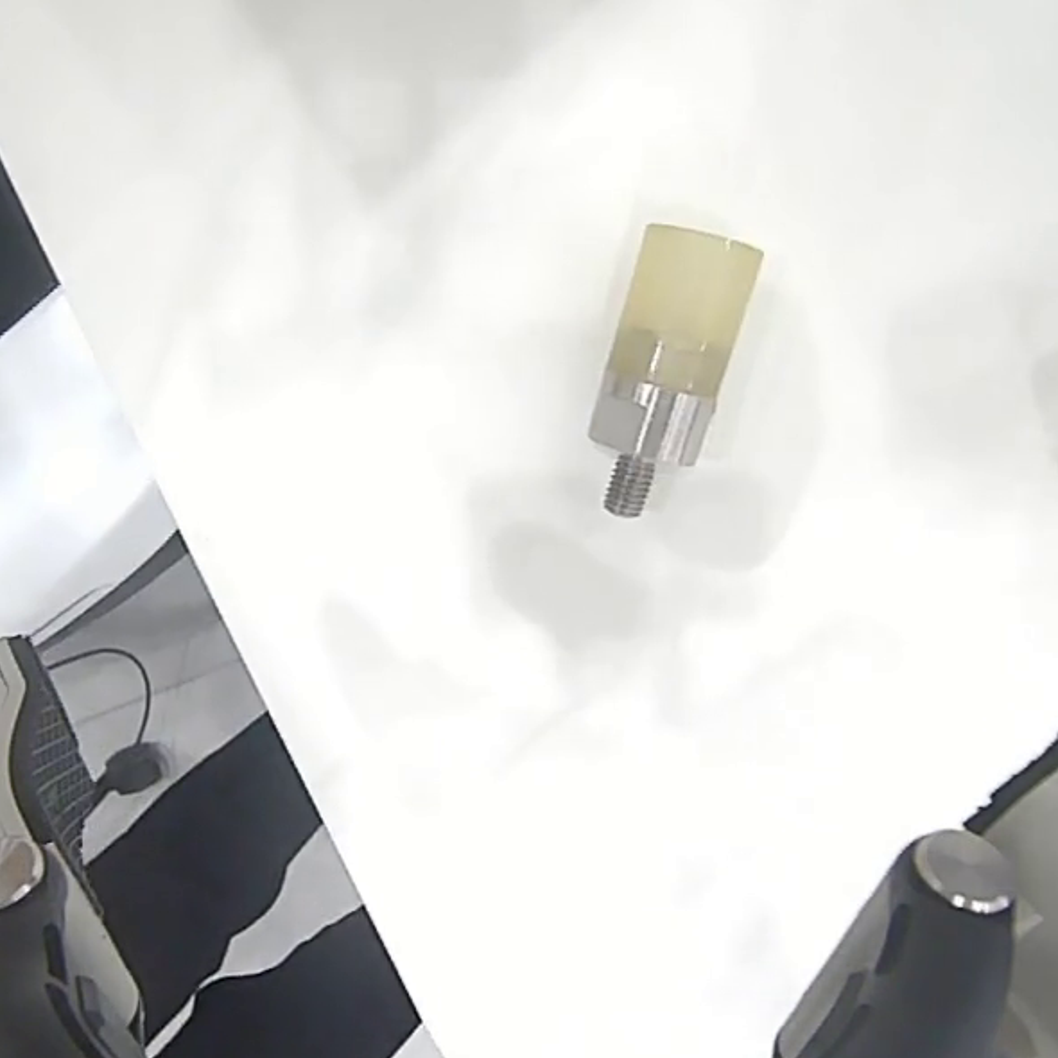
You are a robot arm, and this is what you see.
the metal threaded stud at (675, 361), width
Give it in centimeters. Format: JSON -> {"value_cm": 2.6}
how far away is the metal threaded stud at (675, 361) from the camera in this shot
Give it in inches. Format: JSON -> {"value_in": 7.3}
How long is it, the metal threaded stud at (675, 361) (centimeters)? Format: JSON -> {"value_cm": 6.5}
